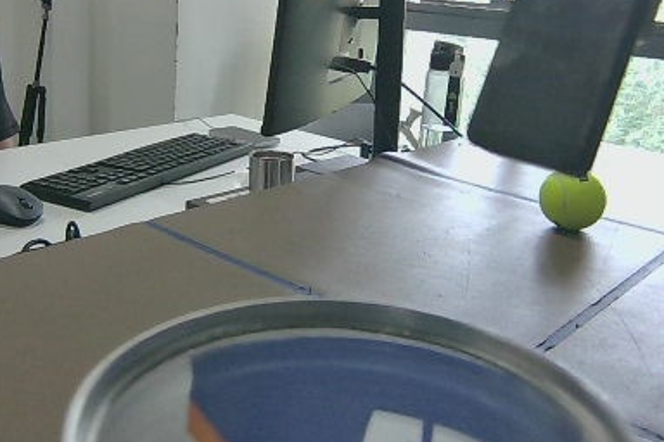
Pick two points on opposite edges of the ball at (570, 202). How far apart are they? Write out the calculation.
Actual size ≈ 6.5 cm
Edge pixels: (540, 202), (606, 202)
Size in the image = 606 − 540 = 66 px
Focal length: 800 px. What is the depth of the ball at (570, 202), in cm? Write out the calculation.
Distance from the camera = focal length × actual size / size in the image = 800 × 6.5 / 66 = 78.8 cm
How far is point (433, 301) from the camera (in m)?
0.656
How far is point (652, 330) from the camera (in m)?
0.622
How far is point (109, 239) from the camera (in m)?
0.757
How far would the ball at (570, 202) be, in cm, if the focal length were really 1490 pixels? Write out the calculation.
Distance from the camera = focal length × actual size / size in the image = 1490 × 6.5 / 66 = 146.7 cm
